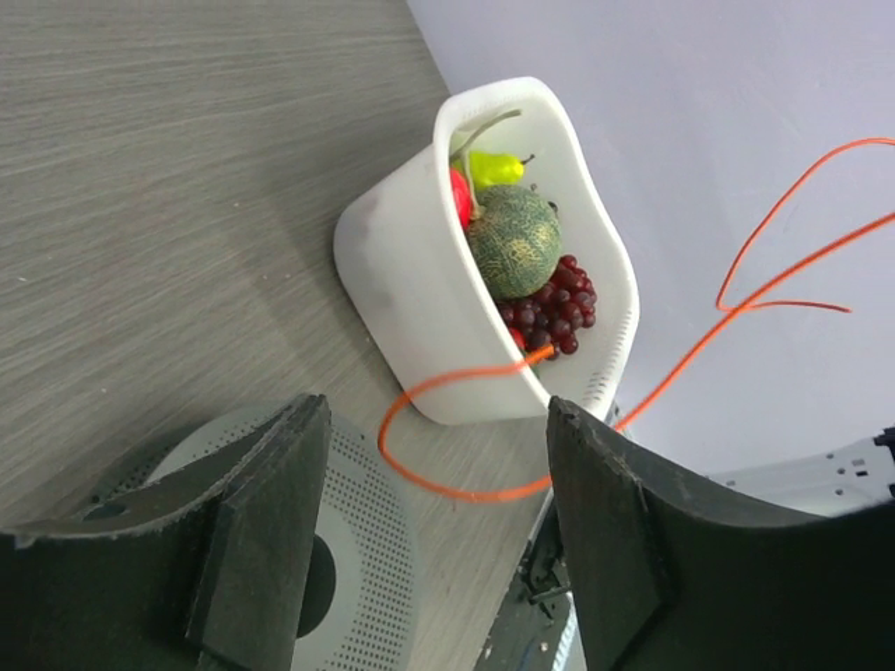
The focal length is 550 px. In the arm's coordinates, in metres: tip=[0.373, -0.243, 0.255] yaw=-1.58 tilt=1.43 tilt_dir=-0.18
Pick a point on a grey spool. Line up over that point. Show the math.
Grey spool: at (365, 632)
Going straight down, the gripper lands at: (93, 507)
Offset right in the picture ≈ 0.142 m
Offset up in the picture ≈ -0.060 m
Picture right, in the arm's axes = (cos(yaw), sin(yaw)) = (cos(-1.58), sin(-1.58)) = (-0.009, -1.000)
Picture up, in the arm's axes = (-sin(yaw), cos(yaw)) = (1.000, -0.009)
Move = offset right × picture right + offset up × picture up = 0.142 × (-0.009, -1.000) + (-0.060) × (1.000, -0.009) = (-0.061, -0.141) m
Goal = tip + move = (0.373, -0.243) + (-0.061, -0.141) = (0.312, -0.384) m
Distance to move = √((-0.061)² + (-0.141)²) = 0.154 m
Lined up already (within 0.02 m)? 0.154 ≥ 0.02, so no
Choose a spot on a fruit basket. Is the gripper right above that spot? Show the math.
Fruit basket: at (406, 264)
Going straight down, the gripper lands at: (93, 507)
Offset right in the picture ≈ 0.137 m
Offset up in the picture ≈ 0.186 m
Picture right, in the arm's axes = (cos(yaw), sin(yaw)) = (cos(-1.58), sin(-1.58)) = (-0.009, -1.000)
Picture up, in the arm's axes = (-sin(yaw), cos(yaw)) = (1.000, -0.009)
Move = offset right × picture right + offset up × picture up = 0.137 × (-0.009, -1.000) + 0.186 × (1.000, -0.009) = (0.185, -0.139) m
Goal = tip + move = (0.373, -0.243) + (0.185, -0.139) = (0.558, -0.382) m
Distance to move = √(0.185² + (-0.139)²) = 0.231 m
Lined up (within 0.02 m)? 0.231 ≥ 0.02, so no
